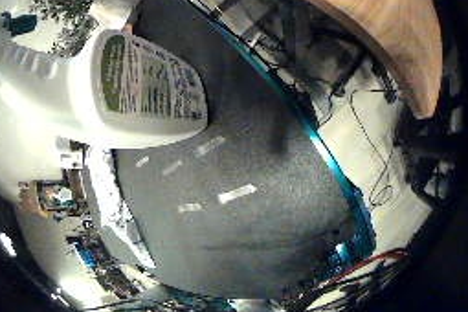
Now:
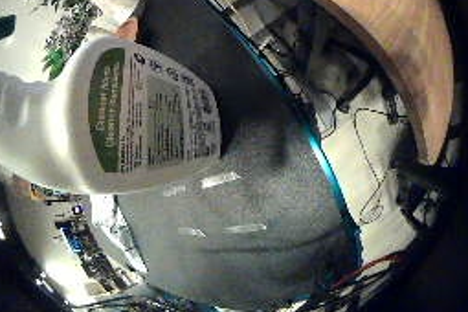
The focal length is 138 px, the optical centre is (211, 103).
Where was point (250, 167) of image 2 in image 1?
[233, 129]
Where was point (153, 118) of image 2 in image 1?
[146, 81]
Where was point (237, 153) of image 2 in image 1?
[221, 119]
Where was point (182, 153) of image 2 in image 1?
[170, 109]
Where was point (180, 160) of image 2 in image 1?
[168, 114]
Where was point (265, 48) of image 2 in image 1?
[256, 45]
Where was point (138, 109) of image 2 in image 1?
[135, 73]
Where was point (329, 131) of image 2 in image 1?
[327, 116]
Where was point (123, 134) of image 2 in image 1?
[124, 87]
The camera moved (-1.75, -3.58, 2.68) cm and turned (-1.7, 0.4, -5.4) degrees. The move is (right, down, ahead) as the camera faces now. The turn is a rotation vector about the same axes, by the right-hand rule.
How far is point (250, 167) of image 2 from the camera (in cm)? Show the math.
Same point in image 1: (233, 129)
Lens distortion: too large to triangulate
Depth by eye ≈ 12.4 cm
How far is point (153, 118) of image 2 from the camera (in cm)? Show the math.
Same point in image 1: (146, 81)
Lens distortion: too large to triangulate
Depth by eye ≈ 7.9 cm
